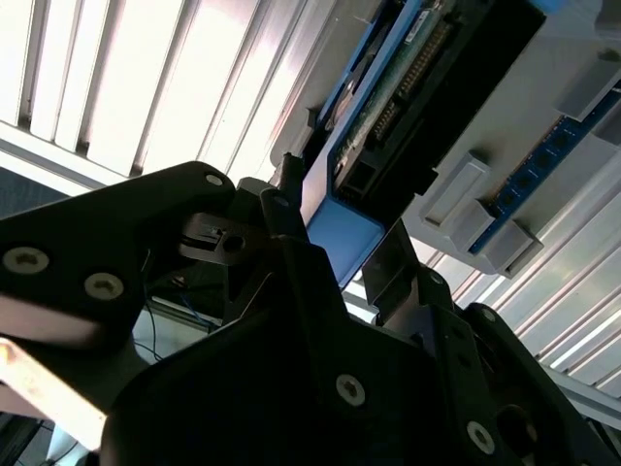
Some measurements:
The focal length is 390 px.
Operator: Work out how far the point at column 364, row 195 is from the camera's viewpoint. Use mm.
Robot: Roughly 117 millimeters.
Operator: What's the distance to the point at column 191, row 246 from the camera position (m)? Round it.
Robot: About 0.10 meters from the camera.
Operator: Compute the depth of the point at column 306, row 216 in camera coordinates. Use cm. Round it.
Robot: It's 13 centimeters away.
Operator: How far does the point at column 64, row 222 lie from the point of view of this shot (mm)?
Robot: 73 millimeters from the camera.
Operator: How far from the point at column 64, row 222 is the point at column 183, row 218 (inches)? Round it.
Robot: Around 1 inch.
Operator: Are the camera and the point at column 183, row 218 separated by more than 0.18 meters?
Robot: Nope
